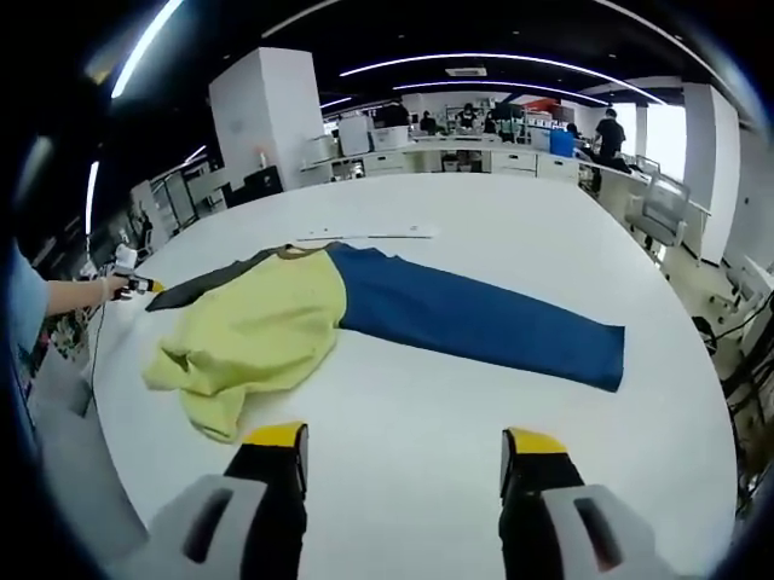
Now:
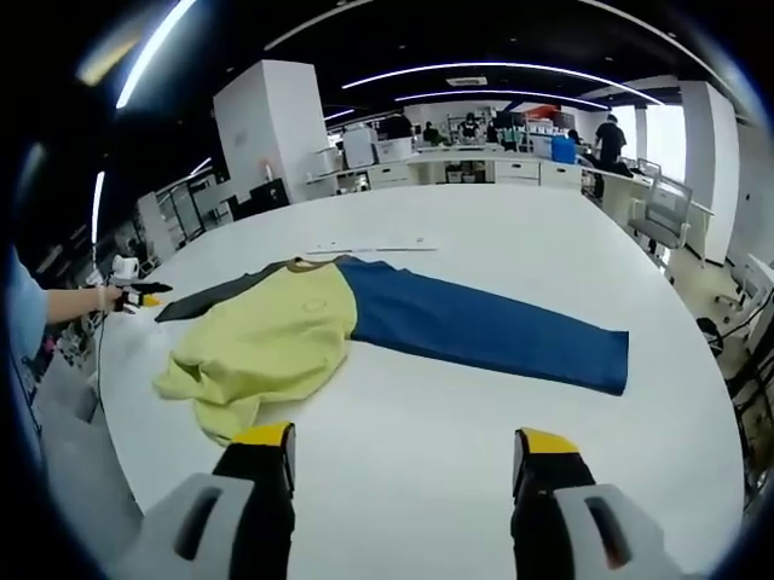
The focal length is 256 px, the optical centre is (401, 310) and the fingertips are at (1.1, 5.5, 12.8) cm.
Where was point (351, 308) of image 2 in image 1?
[341, 296]
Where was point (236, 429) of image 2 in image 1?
[222, 419]
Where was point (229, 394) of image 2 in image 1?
[215, 384]
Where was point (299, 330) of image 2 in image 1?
[288, 318]
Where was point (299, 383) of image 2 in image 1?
[285, 373]
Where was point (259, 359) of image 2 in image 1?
[247, 348]
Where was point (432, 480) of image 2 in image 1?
[421, 475]
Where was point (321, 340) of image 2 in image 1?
[309, 328]
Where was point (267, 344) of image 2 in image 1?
[256, 334]
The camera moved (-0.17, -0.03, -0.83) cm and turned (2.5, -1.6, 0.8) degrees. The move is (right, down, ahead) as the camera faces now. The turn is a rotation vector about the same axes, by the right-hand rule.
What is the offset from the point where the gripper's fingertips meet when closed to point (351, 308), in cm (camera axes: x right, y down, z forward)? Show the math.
Same point in image 1: (341, 296)
Lens distortion: small
Without the rotation = (341, 296) rotated by (-2.5, 1.6, -0.8) degrees = (348, 308)
Shift in x = 348 - 351 = -3 px, too small to triangulate
Depth ~ 32.0 cm
Right of the camera = (x - centre x) * depth / focal length = (351 - 401) * 32.0 / 256 = -6.2 cm
Down from the camera = (y - centre y) * depth / focal length = (308 - 310) * 32.0 / 256 = -0.2 cm
Offset = (right, down, depth) - fingertips = (-6.2, -0.2, 32.0) - (1.1, 5.5, 12.8) = (-7.3, -5.7, 19.2) cm
Would the fingertips close on that exact spot? no
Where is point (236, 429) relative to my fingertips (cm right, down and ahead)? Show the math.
Same point in image 1: (222, 419)
Lens distortion: too large to triangulate
Depth ~ 19.0 cm
Right of the camera ~ -15.9 cm
Down from the camera ~ 11.5 cm
Offset = (right, down, depth) - fingertips = (-15.9, 11.5, 19.0) - (1.1, 5.5, 12.8) = (-17.0, 6.0, 6.2) cm
Would the fingertips close on that exact spot? no
